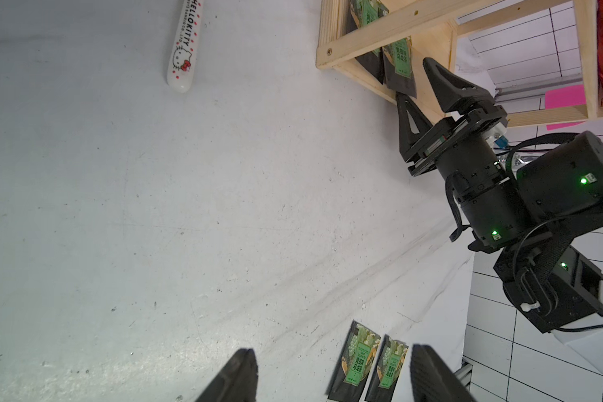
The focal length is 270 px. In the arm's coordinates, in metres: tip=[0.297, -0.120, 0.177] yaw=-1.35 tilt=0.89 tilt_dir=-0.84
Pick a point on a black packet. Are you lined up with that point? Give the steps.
Black packet: pixel (360, 347)
Where the gripper would land if it went straight down: (171, 264)
Error right in the image ≈ 0.228 m
Error up in the image ≈ -0.158 m
Image right, in the arm's axes = (cos(yaw), sin(yaw)) = (cos(-1.35), sin(-1.35)) = (0.219, -0.976)
Image up, in the arm's axes = (-sin(yaw), cos(yaw)) = (0.976, 0.219)
Move = error right × image right + error up × image up = 0.228 × (0.219, -0.976) + (-0.158) × (0.976, 0.219) = (-0.104, -0.257) m
Target = tip + move = (0.297, -0.120) + (-0.104, -0.257) = (0.193, -0.377) m
Distance to move = √((-0.104)² + (-0.257)²) = 0.277 m
Lined up (within 0.02 m)? 0.277 ≥ 0.02, so no
